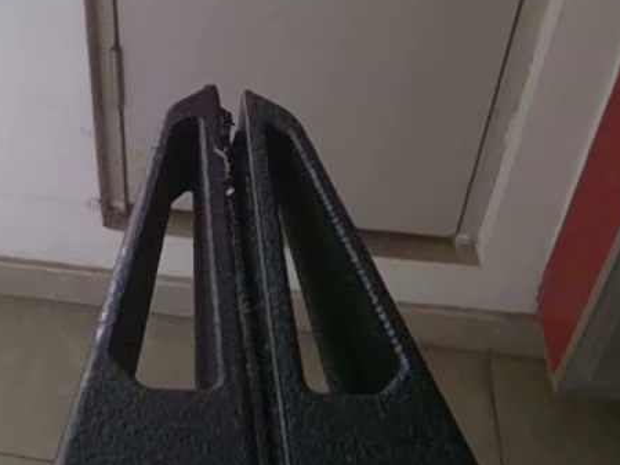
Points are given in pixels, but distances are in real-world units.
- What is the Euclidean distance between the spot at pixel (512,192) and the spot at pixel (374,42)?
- 1.0 feet
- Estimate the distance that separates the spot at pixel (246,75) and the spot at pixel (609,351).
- 1.9 feet
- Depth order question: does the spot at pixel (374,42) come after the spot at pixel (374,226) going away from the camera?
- No
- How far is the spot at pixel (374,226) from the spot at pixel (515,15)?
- 1.3 feet
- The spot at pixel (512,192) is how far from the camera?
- 4.3 feet
